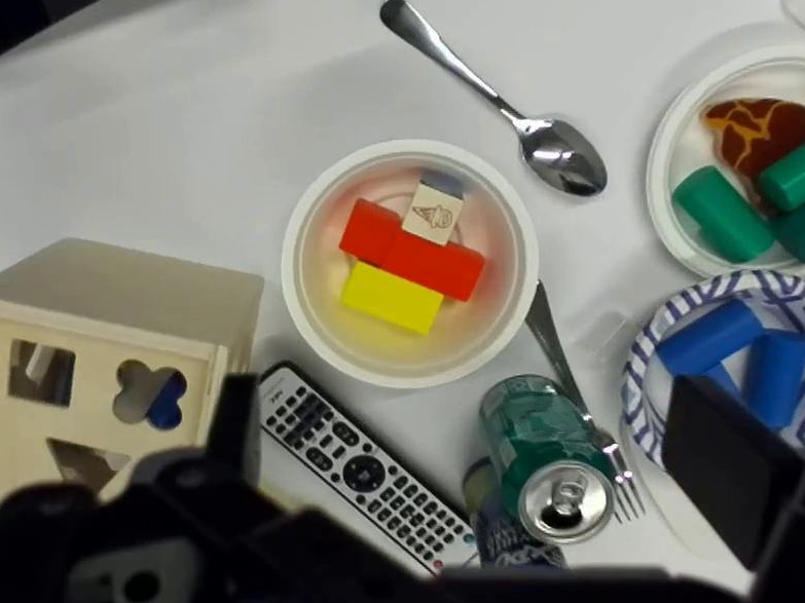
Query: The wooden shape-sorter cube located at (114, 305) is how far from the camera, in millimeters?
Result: ~416 millimeters
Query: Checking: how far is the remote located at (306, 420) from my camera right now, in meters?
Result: ~0.54 meters
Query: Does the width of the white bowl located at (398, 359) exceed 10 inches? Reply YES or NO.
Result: NO
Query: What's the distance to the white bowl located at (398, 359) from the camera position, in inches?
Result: ~20 inches
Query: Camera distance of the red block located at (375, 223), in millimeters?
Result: ~476 millimeters
